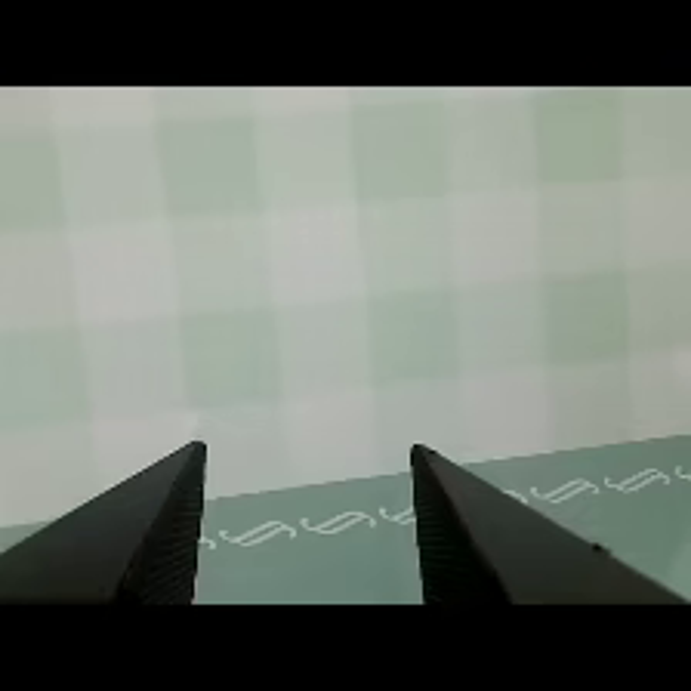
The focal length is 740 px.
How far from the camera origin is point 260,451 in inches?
12.35

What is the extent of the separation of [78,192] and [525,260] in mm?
187

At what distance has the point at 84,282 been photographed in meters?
0.30

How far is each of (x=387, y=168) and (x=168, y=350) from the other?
11.8 centimetres

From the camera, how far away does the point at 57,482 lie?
305 mm

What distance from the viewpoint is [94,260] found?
0.30 m

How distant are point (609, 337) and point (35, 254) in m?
0.24

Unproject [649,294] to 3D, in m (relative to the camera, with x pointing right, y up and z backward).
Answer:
(0.144, 0.028, -0.327)

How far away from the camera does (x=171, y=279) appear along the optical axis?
0.30 m

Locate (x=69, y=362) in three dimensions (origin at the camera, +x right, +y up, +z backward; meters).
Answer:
(-0.102, -0.002, -0.301)

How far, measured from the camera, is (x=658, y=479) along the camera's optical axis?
1.105 ft

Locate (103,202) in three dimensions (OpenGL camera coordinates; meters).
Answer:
(-0.087, 0.062, -0.296)

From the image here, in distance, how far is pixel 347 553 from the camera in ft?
1.06

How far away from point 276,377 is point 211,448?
4.0cm

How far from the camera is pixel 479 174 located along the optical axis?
31.2 cm

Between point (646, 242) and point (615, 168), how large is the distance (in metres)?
0.04

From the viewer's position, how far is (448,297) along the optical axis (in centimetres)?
31.6
